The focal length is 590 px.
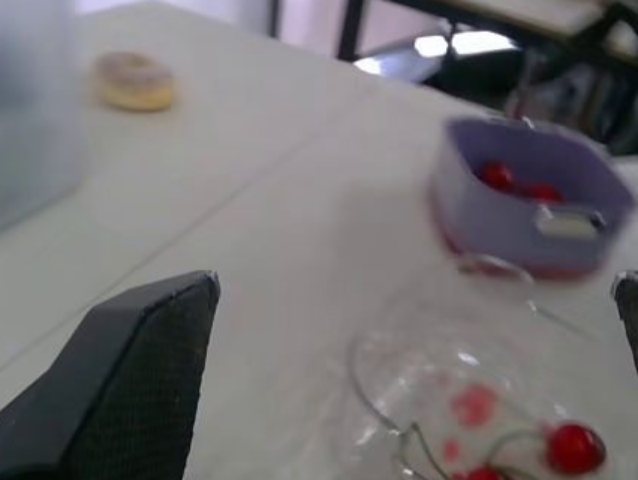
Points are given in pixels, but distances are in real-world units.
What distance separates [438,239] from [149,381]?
0.417 metres

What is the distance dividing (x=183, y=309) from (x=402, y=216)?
1.379ft

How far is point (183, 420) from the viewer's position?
83 mm

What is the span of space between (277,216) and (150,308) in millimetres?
394

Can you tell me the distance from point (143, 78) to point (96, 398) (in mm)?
563

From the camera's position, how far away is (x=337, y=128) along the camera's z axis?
62.7cm

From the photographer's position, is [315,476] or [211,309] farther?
[315,476]

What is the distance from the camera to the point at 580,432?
0.983 feet

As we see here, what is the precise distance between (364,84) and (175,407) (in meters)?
0.726

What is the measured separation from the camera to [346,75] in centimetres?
78.2

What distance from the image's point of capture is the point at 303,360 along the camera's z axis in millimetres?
340

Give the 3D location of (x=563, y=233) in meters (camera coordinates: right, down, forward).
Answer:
(0.183, -0.005, 0.426)

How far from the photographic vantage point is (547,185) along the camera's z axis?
525 mm

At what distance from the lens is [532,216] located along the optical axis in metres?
0.415

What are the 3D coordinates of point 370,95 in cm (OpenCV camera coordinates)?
(6.5, -18.1, 73.7)

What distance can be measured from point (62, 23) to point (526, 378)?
15.07 inches

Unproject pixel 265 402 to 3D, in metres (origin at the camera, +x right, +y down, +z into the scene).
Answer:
(-0.028, 0.086, 0.314)

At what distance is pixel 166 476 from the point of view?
3.01 inches

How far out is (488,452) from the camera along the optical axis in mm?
307
